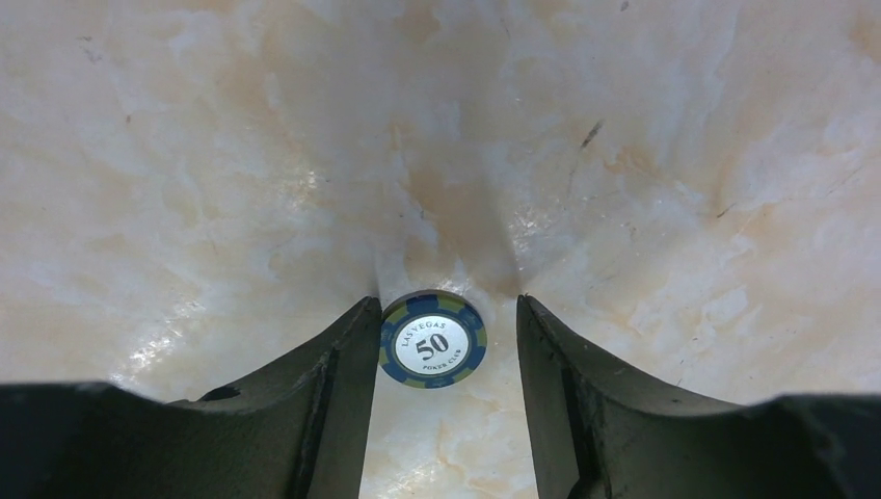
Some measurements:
Operator: Is the blue poker chip less than 30 millimetres away from the gripper tips or not? Yes or no?
Robot: Yes.
